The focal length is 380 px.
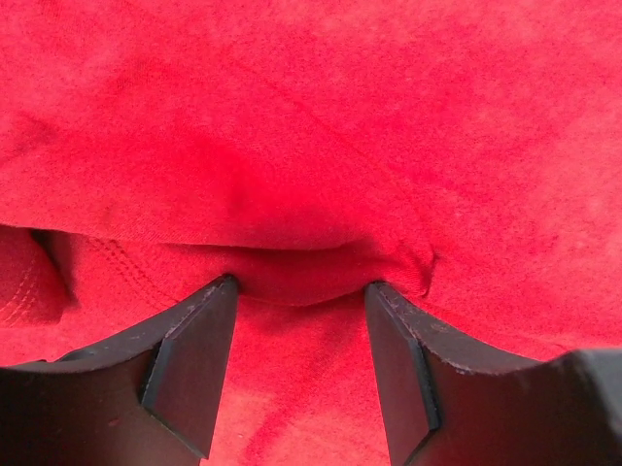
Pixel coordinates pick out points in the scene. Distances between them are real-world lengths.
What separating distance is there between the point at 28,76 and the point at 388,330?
0.458 ft

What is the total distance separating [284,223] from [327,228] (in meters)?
0.015

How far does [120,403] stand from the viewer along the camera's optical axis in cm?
6.3

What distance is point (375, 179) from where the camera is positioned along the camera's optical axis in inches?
5.09

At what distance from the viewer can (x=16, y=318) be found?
14.0cm

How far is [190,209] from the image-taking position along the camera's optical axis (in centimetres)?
13.0

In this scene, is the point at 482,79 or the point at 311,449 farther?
the point at 311,449

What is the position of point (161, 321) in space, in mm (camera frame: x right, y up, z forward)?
(-38, -21, 95)

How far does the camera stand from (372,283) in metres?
0.131

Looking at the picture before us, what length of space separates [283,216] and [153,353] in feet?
0.221

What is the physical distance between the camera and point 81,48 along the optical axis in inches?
4.82

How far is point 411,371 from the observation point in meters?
0.077

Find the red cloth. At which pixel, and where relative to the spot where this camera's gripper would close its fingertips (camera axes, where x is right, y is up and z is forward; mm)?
[311,126], offset (5, 54, -22)

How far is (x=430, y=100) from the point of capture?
0.121 m

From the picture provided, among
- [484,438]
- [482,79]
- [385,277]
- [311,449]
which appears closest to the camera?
[484,438]

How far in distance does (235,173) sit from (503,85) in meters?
0.090

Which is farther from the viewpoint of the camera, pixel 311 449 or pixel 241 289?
pixel 311 449

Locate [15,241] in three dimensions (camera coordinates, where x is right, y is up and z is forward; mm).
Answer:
(-107, -1, 135)
